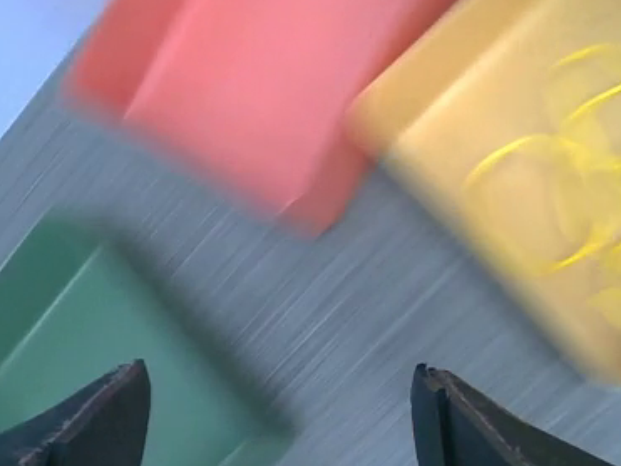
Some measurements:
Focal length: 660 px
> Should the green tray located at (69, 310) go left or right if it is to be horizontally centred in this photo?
Right
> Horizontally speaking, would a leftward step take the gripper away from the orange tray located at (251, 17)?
Nope
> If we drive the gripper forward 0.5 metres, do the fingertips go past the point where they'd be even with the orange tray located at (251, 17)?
Yep
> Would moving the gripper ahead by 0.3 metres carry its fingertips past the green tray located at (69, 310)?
Yep
